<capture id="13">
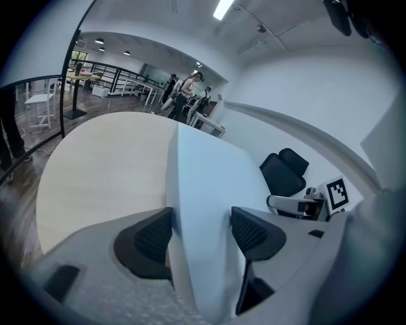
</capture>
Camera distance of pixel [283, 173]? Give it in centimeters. ~79.5 centimeters
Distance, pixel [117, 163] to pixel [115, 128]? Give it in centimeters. ~17.9 centimeters
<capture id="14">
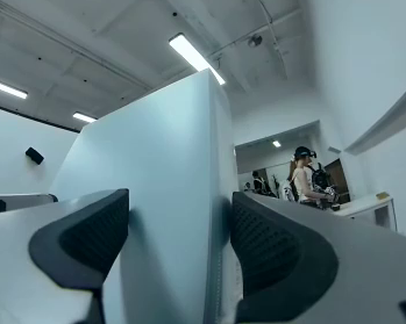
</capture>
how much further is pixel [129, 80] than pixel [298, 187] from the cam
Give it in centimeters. ~76.4 centimeters
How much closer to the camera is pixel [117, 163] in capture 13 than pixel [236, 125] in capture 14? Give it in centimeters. 350.1 centimeters
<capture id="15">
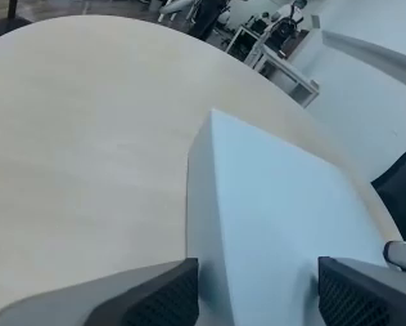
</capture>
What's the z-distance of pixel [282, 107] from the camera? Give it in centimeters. ~56.4 centimeters
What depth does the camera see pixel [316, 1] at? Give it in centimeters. ~246.6 centimeters
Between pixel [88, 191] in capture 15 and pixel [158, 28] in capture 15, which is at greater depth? pixel [158, 28] in capture 15
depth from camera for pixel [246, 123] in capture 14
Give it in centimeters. ~359.2 centimeters
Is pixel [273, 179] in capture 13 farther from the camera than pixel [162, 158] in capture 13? yes
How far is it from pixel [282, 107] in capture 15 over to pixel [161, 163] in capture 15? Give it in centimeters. ~49.8 centimeters
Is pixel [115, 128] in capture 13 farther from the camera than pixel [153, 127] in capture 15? yes
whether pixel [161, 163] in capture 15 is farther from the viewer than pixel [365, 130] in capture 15 no
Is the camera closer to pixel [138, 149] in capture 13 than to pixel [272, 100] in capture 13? yes
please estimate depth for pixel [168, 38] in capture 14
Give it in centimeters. ~213.9 centimeters
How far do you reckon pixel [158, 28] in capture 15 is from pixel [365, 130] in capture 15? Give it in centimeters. ~153.1 centimeters
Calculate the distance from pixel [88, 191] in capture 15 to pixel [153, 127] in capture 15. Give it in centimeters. ~10.7 centimeters
